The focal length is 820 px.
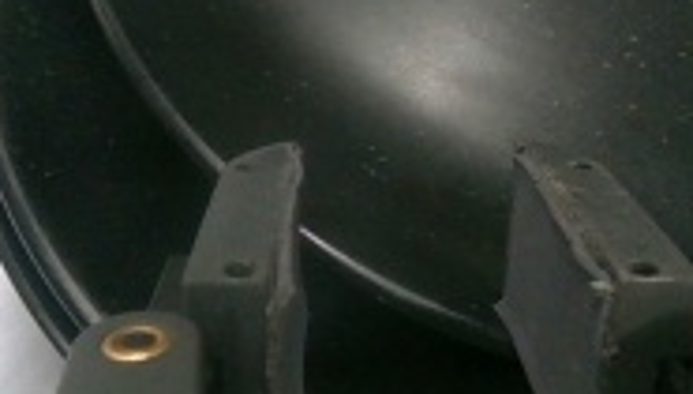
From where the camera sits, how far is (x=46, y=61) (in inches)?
4.85

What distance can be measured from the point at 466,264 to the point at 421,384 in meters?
0.020

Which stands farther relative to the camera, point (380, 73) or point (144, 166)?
point (380, 73)

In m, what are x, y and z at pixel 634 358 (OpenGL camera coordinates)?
(0.026, -0.014, -0.074)

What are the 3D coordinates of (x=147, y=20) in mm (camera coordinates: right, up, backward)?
(-32, 29, -130)

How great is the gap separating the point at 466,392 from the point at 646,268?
32mm

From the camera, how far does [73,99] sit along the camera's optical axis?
0.118 m

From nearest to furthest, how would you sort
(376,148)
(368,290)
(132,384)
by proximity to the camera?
(132,384) < (368,290) < (376,148)

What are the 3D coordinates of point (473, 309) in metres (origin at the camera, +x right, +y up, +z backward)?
(0.015, -0.013, -0.098)

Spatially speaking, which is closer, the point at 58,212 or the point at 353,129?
the point at 58,212

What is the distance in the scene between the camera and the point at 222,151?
11.0 cm

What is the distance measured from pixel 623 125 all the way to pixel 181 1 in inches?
3.26

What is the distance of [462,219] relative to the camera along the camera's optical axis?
12.2 cm

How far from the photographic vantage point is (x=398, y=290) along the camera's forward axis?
3.81 inches

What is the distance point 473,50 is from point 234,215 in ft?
0.297

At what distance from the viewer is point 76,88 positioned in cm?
12.0

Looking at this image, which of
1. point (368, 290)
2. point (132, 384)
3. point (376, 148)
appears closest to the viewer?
point (132, 384)

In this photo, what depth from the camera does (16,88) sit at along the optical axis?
0.117 metres

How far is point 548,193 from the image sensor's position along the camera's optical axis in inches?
3.35

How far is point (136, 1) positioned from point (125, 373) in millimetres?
84

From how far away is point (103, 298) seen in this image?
9.5 cm

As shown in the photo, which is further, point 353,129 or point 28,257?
point 353,129
